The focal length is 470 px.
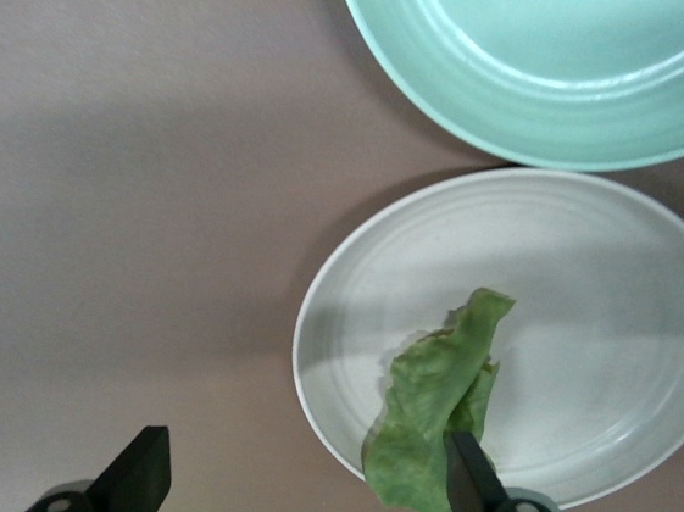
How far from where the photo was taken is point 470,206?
0.206 m

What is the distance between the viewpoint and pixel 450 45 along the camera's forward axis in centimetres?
18.0

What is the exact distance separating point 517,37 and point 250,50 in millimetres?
106

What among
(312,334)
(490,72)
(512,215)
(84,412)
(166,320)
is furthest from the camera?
(84,412)

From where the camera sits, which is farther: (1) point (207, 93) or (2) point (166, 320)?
(2) point (166, 320)

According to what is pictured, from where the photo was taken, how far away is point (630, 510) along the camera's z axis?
279 mm

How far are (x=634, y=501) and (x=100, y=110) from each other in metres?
0.362

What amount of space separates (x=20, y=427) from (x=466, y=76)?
34.0cm

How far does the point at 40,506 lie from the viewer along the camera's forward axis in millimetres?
103

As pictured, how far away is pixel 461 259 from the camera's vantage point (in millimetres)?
221

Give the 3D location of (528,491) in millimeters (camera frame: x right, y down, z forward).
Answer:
(106, 134, 262)

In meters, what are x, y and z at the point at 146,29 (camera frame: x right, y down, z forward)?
(-0.082, -0.095, 0.200)

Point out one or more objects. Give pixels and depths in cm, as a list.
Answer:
- lettuce (435, 407): 21.7 cm

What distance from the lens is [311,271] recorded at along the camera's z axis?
238 millimetres

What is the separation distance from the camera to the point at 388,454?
24.4cm

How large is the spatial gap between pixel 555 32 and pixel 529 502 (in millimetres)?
162

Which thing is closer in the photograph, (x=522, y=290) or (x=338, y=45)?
(x=338, y=45)

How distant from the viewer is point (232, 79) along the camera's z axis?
0.672 ft
